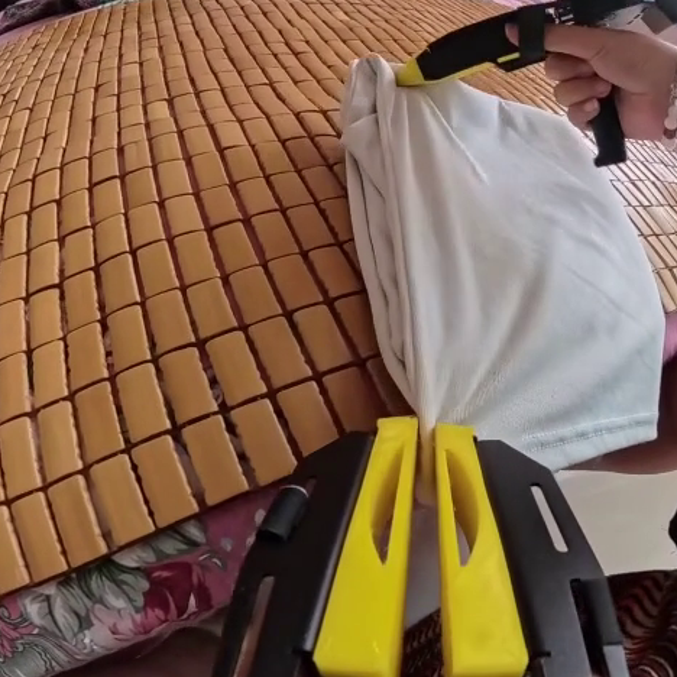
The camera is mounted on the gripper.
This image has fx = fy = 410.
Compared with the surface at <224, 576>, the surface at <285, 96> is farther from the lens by 16.1 centimetres.
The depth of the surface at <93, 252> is 22.2 centimetres.
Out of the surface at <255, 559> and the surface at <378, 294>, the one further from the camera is the surface at <378, 294>.
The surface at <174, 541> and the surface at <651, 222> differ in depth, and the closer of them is the surface at <174, 541>.
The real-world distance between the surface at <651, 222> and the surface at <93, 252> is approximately 45.4 centimetres.
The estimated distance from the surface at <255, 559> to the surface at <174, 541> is 10.9 centimetres.
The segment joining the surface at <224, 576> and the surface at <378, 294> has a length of 15.0 centimetres.
